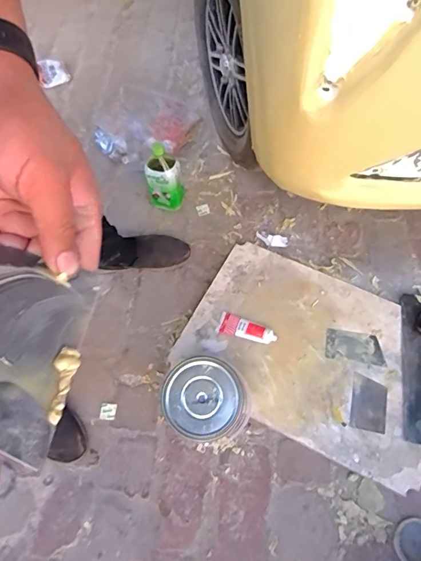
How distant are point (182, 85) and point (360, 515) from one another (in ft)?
4.467

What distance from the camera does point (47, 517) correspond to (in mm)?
843

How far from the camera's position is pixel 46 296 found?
25.8cm

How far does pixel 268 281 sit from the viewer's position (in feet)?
3.466

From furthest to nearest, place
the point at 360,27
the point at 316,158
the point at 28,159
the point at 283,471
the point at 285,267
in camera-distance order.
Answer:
the point at 285,267
the point at 283,471
the point at 316,158
the point at 360,27
the point at 28,159

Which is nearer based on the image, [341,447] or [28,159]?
[28,159]

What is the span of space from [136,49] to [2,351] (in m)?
1.697

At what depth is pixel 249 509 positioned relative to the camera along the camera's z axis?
2.731 ft

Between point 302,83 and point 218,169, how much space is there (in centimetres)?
60.6

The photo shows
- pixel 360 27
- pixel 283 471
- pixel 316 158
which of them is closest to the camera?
pixel 360 27

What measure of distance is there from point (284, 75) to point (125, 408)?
74.1 cm

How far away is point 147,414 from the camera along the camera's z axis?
0.931 metres

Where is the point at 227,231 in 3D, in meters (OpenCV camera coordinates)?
(0.048, -0.135, 1.158)

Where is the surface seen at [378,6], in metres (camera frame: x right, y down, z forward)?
(0.230, -0.375, 0.575)

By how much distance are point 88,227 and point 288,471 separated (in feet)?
2.518

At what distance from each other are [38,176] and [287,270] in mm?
876

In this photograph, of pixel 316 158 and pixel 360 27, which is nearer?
pixel 360 27

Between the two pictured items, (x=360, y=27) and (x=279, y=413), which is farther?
(x=279, y=413)

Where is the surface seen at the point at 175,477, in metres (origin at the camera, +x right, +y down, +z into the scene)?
(-0.072, 0.409, 0.869)

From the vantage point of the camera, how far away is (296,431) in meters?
0.887

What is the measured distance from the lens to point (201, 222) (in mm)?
1178

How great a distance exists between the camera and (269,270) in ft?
3.501

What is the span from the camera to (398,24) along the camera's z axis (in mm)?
579
